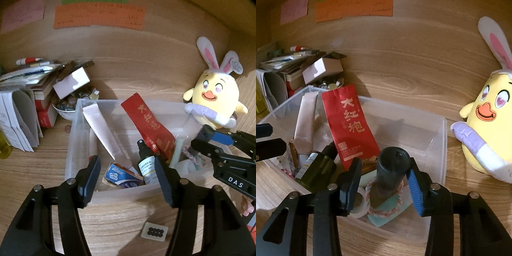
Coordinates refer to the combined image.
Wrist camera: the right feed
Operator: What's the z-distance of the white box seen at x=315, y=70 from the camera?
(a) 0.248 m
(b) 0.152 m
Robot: (a) 0.248 m
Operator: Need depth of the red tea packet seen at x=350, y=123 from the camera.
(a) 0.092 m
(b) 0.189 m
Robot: (b) 0.189 m
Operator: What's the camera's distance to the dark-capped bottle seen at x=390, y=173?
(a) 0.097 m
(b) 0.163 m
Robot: (a) 0.097 m
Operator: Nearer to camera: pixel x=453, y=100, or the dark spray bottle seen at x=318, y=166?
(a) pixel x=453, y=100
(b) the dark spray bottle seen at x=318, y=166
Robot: (b) the dark spray bottle seen at x=318, y=166
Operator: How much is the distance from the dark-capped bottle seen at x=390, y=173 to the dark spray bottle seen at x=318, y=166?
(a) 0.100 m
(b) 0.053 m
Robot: (a) 0.100 m
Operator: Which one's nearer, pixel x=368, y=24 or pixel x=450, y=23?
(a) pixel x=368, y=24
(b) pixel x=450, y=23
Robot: (b) pixel x=450, y=23
